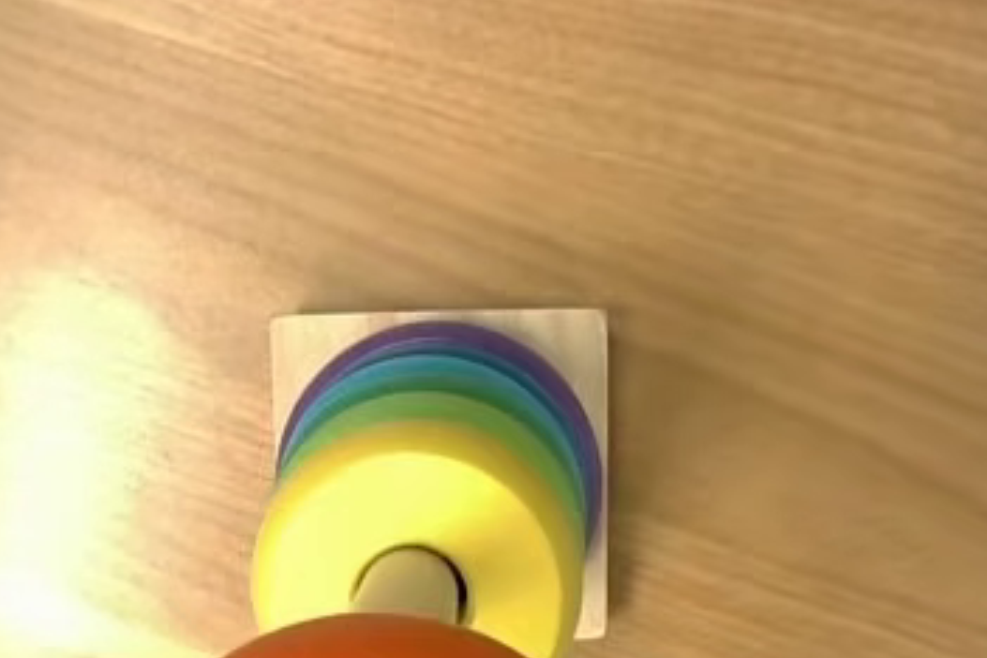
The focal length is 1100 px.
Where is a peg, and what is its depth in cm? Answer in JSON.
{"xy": [409, 589], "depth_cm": 14.7}
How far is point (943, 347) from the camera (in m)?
0.278
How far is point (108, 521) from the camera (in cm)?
30.5
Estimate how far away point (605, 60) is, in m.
0.274
